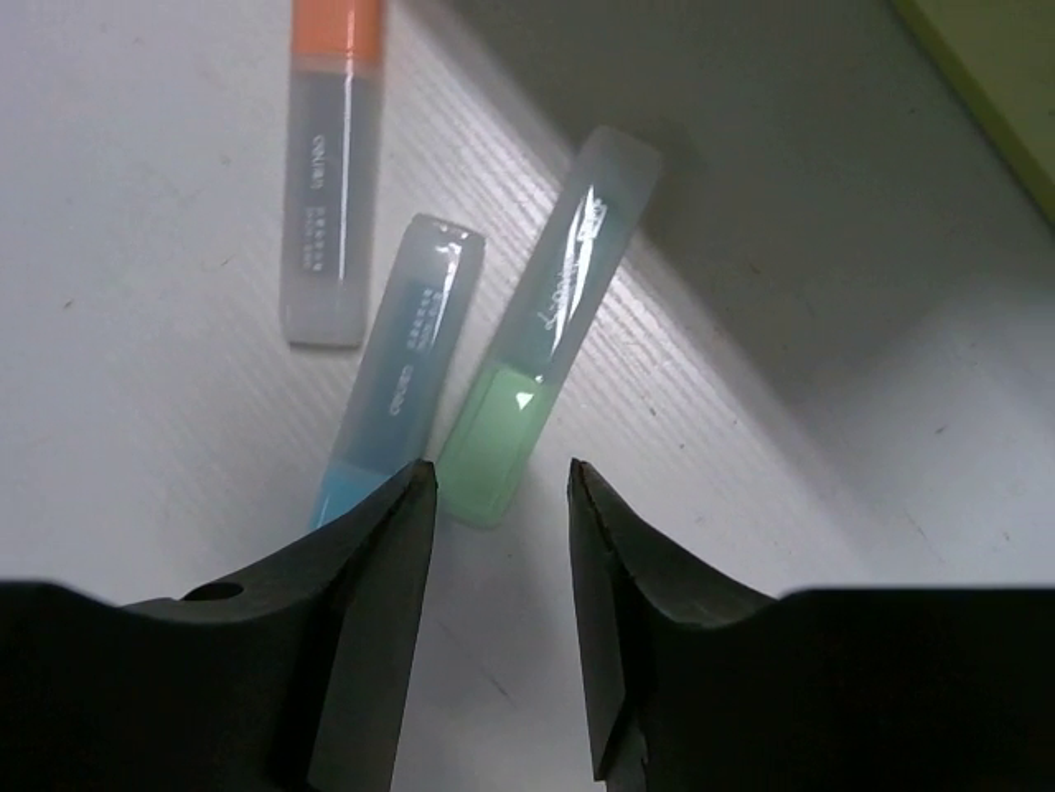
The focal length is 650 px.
What's the actual width across the green pen located at x=602, y=202? Measure in centimetres. Just the number.
2.4

Actual length of the green pen located at x=602, y=202, please. Measure in centimetres. Just the number.
12.2

